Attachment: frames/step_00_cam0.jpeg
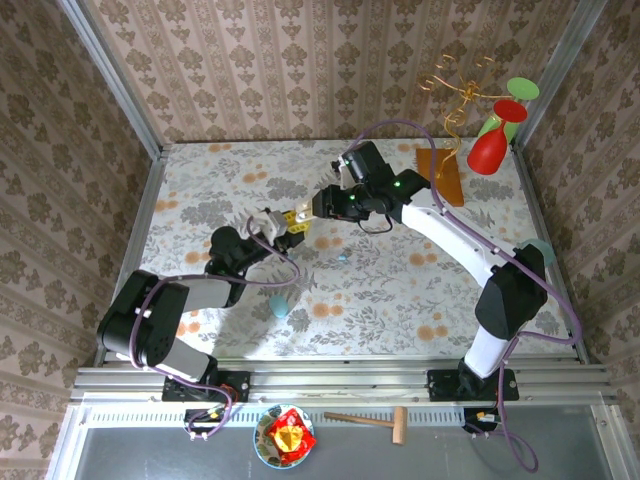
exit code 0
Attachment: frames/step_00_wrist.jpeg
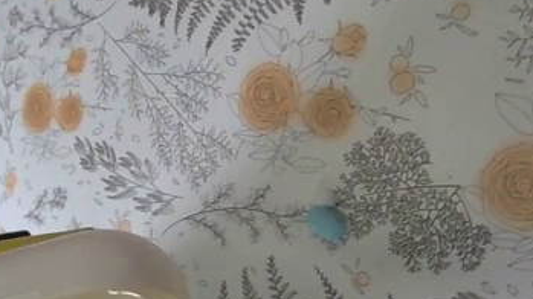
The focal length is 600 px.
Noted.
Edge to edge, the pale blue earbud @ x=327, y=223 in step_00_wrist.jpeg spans 0.021 meters.
